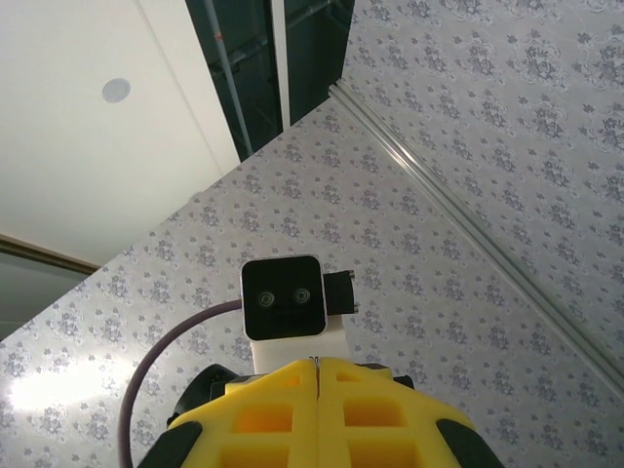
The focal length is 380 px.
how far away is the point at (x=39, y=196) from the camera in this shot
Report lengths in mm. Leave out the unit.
2048
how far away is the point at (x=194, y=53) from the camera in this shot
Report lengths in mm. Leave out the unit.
2052
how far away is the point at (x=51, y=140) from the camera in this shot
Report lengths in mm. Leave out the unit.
1831
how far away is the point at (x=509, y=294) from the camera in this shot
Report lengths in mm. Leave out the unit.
799
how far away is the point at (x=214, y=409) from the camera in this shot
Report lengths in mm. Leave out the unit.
69
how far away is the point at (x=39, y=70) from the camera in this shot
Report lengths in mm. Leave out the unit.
1544
